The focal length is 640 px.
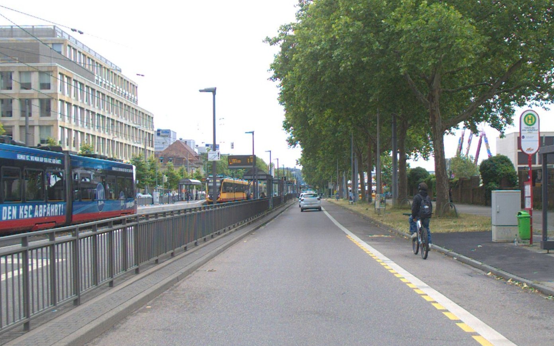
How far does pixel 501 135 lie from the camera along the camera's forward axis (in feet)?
150

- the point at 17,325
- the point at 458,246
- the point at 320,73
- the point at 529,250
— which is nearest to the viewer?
the point at 17,325

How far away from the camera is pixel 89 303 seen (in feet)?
27.8

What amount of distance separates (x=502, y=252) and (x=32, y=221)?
17.8 m

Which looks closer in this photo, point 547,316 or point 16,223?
point 547,316

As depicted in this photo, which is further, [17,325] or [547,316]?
[547,316]

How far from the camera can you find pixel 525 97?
35.1 metres

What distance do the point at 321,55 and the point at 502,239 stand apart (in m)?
12.4

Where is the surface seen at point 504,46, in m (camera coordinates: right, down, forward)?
(9.59, -5.08, 26.80)

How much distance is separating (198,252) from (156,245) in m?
3.72

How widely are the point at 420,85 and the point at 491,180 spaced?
19069 mm

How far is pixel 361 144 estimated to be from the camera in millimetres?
75286

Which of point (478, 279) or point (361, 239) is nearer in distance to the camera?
point (478, 279)

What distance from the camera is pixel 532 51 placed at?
2572cm

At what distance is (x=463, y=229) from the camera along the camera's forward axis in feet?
78.8

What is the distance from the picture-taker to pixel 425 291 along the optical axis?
10527 millimetres

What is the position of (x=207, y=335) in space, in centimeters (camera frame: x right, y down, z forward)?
(-77, 171, 714)

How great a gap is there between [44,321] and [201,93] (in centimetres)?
1449

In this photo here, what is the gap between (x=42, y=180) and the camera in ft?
88.2

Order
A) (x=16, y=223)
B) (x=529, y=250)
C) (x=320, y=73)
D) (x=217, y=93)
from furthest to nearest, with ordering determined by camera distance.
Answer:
(x=320, y=73) → (x=16, y=223) → (x=217, y=93) → (x=529, y=250)

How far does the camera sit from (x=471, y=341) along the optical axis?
686 cm

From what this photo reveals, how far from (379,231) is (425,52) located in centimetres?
737

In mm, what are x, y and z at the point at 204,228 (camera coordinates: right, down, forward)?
(-1983, 1453, 17865)
